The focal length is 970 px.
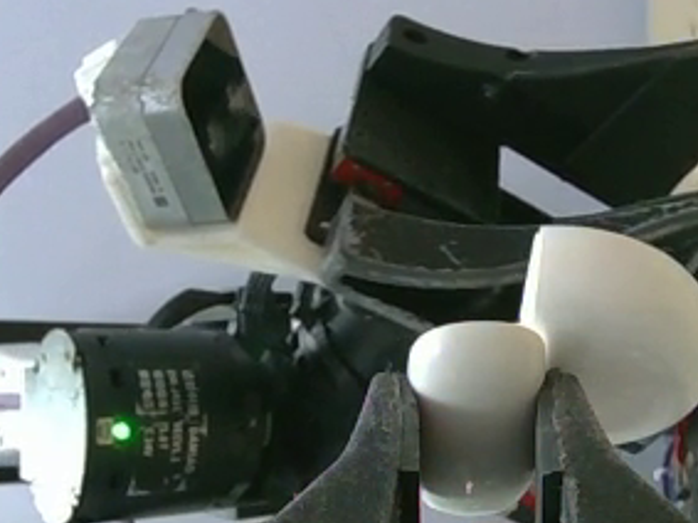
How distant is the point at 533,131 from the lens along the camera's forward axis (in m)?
0.29

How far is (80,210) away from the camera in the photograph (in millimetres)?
945

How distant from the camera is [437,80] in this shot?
28.9cm

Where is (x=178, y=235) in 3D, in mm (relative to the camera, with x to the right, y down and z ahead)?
(-42, -6, 251)

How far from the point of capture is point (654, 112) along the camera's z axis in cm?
28.1

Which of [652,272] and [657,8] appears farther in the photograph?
[657,8]

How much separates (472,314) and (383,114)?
81 millimetres

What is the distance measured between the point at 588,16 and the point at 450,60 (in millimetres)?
566

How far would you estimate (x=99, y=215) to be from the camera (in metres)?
0.94

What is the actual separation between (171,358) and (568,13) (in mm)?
620

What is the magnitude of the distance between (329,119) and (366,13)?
9.9 centimetres

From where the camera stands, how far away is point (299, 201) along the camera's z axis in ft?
0.88

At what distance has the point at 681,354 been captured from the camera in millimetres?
144

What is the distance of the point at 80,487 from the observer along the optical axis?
267mm

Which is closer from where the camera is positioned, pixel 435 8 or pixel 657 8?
pixel 657 8

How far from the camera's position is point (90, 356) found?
0.28 metres

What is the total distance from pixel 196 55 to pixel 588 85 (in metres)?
0.11

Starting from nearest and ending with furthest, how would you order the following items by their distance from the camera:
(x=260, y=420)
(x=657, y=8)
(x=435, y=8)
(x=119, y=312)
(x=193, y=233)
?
1. (x=193, y=233)
2. (x=260, y=420)
3. (x=657, y=8)
4. (x=435, y=8)
5. (x=119, y=312)

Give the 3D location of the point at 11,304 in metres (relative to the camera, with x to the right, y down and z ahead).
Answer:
(-0.325, 0.043, 0.996)

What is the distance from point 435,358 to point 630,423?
0.126 feet

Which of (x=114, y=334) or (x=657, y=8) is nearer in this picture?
(x=114, y=334)

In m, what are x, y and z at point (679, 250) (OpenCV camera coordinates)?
(0.078, -0.003, 0.221)

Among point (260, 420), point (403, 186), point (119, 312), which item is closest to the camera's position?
point (403, 186)
